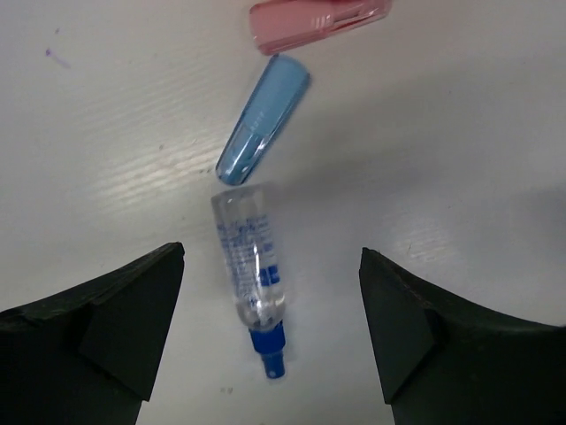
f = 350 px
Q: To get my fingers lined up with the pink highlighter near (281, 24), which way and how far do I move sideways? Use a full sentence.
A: Laterally, the pink highlighter near (281, 24) lies away from the gripper tips by 0.004 m to the right.
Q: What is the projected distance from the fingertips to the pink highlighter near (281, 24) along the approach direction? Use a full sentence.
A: The forward offset of the pink highlighter near (281, 24) from the gripper's fingertips along the gripper's pointing direction is 0.131 m.
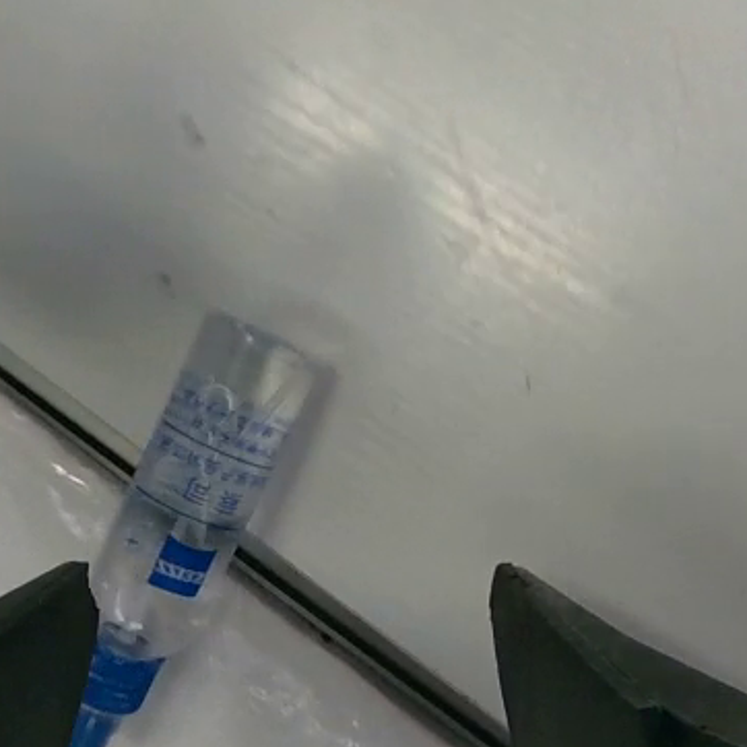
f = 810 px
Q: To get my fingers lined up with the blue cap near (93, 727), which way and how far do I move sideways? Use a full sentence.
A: Laterally, the blue cap near (93, 727) lies away from the gripper tips by 0.056 m to the left.
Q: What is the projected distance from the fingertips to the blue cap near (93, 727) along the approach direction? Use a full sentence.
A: The forward offset of the blue cap near (93, 727) from the gripper's fingertips along the gripper's pointing direction is 0.009 m.
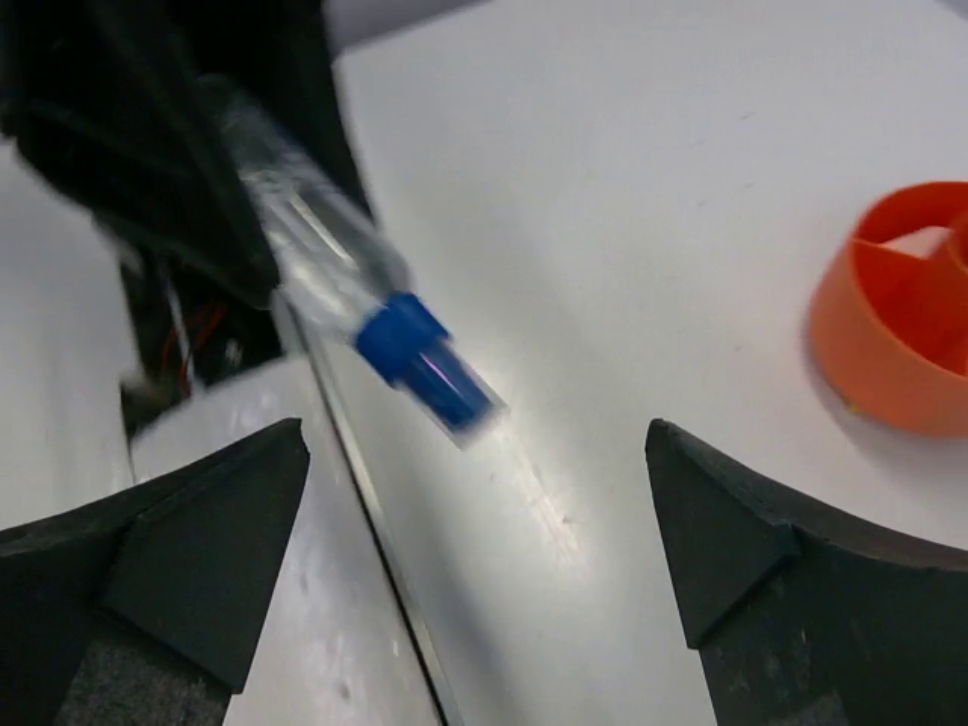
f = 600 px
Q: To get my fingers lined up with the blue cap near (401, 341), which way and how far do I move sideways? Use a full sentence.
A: Laterally, the blue cap near (401, 341) lies away from the gripper tips by 0.019 m to the left.
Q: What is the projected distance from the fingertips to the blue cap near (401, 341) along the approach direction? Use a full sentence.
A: The forward offset of the blue cap near (401, 341) from the gripper's fingertips along the gripper's pointing direction is 0.020 m.
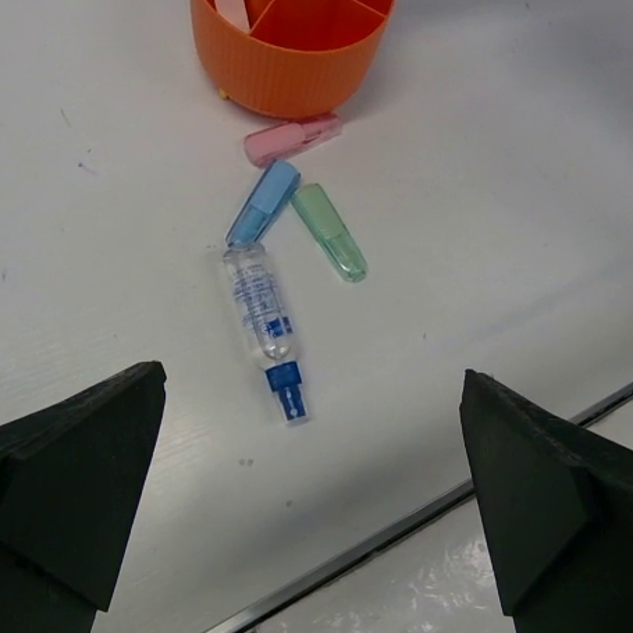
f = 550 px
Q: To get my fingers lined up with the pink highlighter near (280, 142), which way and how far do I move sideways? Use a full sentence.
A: Laterally, the pink highlighter near (280, 142) lies away from the gripper tips by 0.037 m to the left.
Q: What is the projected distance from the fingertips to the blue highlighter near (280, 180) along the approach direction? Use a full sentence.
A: The forward offset of the blue highlighter near (280, 180) from the gripper's fingertips along the gripper's pointing direction is 0.270 m.
